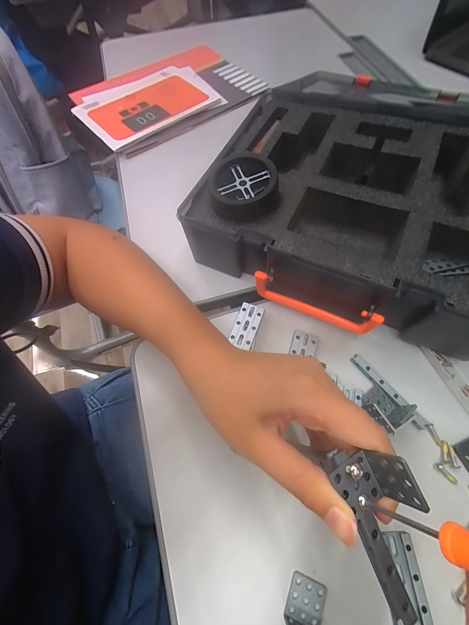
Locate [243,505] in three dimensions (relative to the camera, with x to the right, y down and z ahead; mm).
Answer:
(7, 154, 211)

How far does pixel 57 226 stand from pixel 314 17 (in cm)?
94.4

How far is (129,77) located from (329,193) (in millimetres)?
506

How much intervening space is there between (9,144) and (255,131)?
527 mm

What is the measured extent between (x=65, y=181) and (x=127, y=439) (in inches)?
21.19

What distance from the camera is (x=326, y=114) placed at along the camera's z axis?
1.022ft

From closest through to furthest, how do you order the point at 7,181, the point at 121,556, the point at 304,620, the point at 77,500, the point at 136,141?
the point at 304,620 → the point at 77,500 → the point at 121,556 → the point at 136,141 → the point at 7,181

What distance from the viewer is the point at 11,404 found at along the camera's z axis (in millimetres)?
214

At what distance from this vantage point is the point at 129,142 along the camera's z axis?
406 mm

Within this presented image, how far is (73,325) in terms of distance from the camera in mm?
978

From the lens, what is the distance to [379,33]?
2.870ft

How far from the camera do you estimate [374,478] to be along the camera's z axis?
0.444 feet

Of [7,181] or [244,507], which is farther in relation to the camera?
[7,181]

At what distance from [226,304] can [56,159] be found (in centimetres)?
57.4

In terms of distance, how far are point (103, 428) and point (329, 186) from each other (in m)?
0.412

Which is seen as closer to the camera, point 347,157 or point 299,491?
point 299,491

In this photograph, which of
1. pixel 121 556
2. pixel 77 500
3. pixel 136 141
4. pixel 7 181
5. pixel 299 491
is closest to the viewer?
pixel 299 491

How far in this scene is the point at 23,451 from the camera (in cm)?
23.2

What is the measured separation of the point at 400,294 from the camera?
0.203m

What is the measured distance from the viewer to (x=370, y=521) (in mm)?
132

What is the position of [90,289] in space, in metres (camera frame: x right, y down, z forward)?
(-0.130, -0.020, 0.239)

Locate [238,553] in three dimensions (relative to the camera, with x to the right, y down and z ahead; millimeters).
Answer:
(3, 183, 200)

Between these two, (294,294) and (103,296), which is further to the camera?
(294,294)
